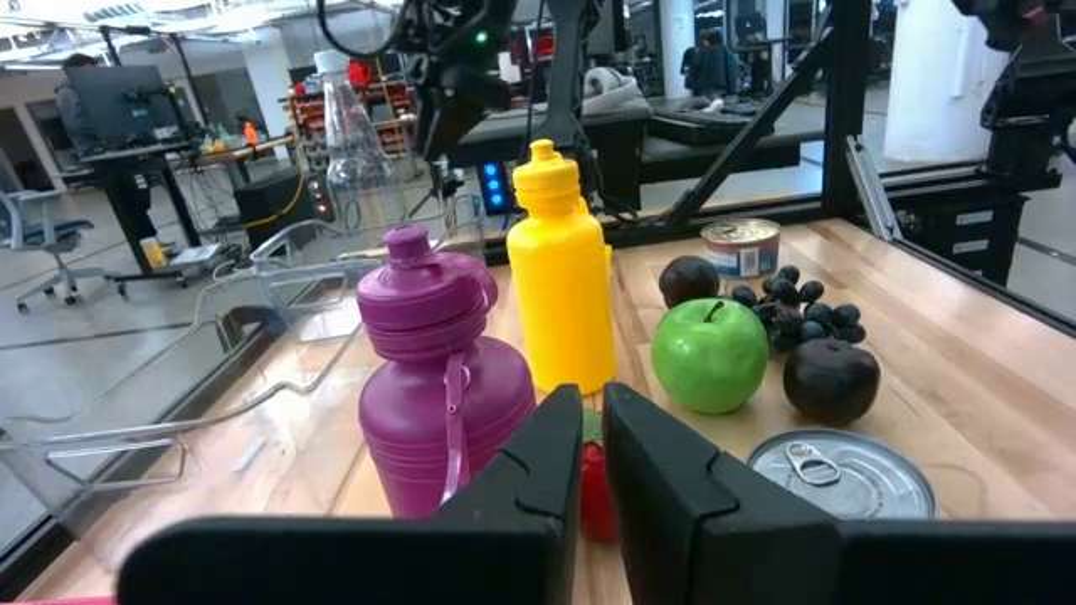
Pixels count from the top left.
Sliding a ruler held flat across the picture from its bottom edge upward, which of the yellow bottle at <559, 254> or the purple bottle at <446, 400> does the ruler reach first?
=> The purple bottle.
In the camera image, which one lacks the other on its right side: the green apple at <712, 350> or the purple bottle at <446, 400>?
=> The green apple.
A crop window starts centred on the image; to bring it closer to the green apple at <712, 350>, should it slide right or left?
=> Right.
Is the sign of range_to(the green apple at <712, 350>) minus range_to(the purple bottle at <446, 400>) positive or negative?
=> Positive.
